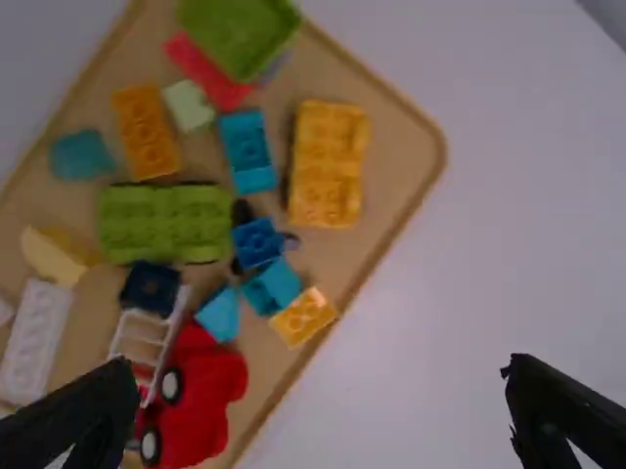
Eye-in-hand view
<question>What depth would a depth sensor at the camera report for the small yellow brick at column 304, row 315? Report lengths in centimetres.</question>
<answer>~30.2 centimetres.</answer>
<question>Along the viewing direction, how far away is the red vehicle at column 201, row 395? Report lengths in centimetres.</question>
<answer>~27.3 centimetres.</answer>
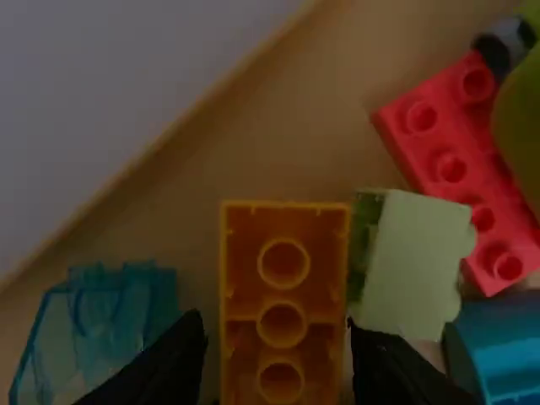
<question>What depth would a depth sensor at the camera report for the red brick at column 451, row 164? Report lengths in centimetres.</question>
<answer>~9.3 centimetres.</answer>
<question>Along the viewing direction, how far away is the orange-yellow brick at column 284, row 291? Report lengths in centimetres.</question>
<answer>~8.1 centimetres.</answer>
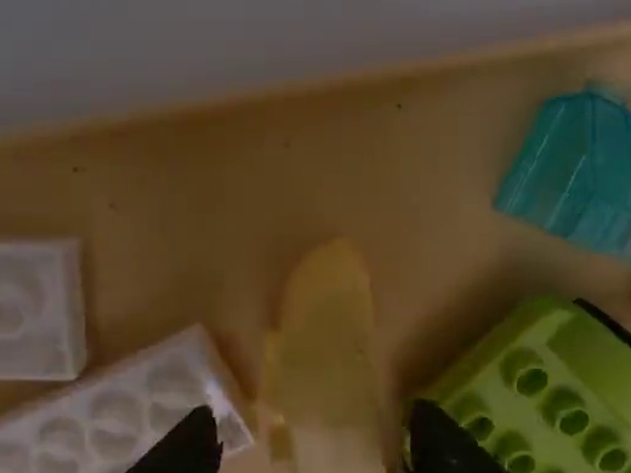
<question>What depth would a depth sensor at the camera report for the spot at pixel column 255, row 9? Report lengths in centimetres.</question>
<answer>~10.7 centimetres.</answer>
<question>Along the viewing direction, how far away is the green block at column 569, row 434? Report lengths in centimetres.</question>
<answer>~10.5 centimetres.</answer>
